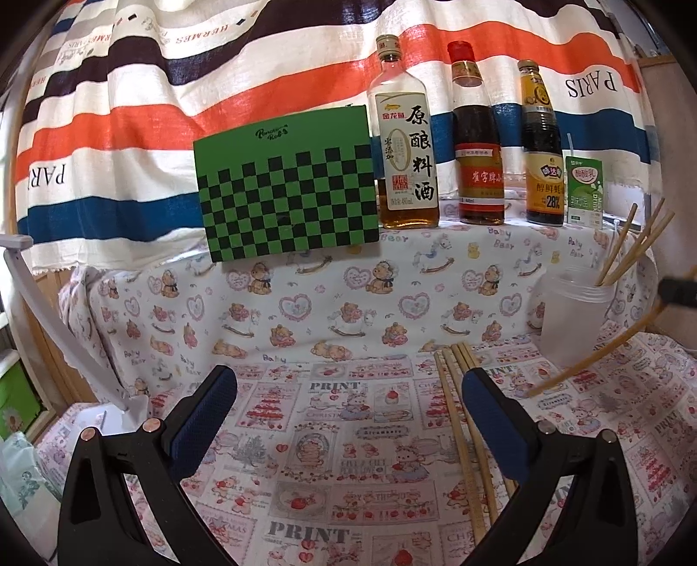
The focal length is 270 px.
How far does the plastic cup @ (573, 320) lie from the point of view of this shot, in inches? 8.1 in
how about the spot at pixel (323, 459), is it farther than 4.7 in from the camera yes
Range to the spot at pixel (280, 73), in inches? 9.6 in
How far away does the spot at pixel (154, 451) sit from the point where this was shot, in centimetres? 5.1 cm
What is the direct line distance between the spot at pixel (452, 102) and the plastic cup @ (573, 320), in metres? 0.294 m
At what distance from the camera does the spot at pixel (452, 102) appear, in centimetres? 25.8 cm
